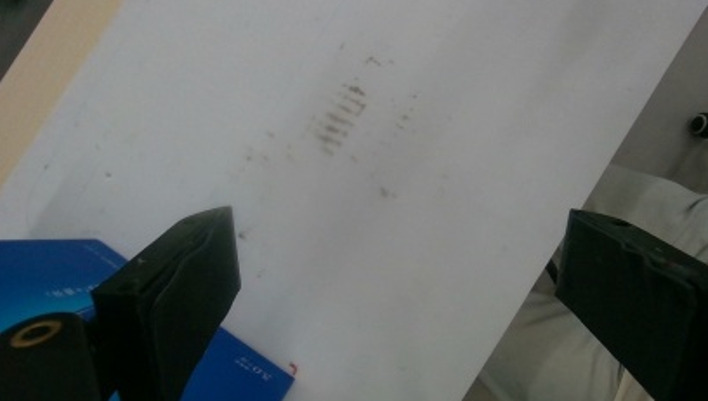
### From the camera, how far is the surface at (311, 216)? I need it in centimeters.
36 centimeters

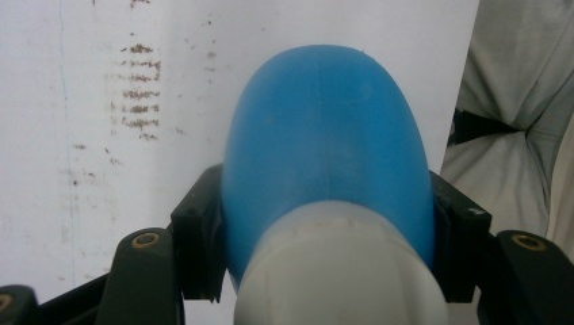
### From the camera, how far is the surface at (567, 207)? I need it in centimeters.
33 centimeters

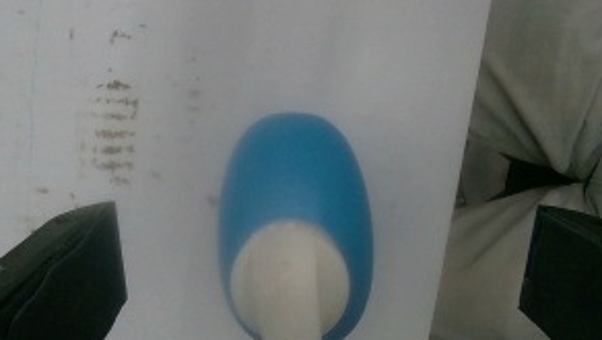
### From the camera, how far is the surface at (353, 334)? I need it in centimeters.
31 centimeters

